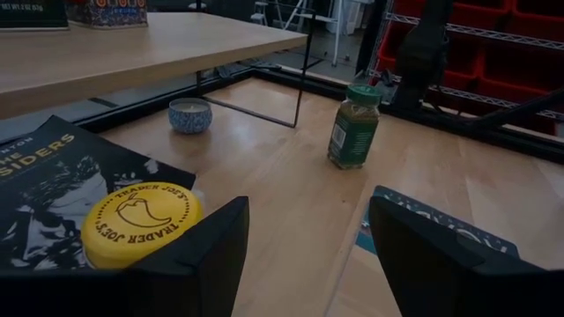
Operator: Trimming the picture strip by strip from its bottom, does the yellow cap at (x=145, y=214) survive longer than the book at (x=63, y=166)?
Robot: No.
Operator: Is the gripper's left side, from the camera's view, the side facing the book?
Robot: Yes.
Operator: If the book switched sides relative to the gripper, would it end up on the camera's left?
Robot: No.
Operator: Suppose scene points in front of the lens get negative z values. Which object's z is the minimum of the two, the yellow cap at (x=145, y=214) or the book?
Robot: The book.
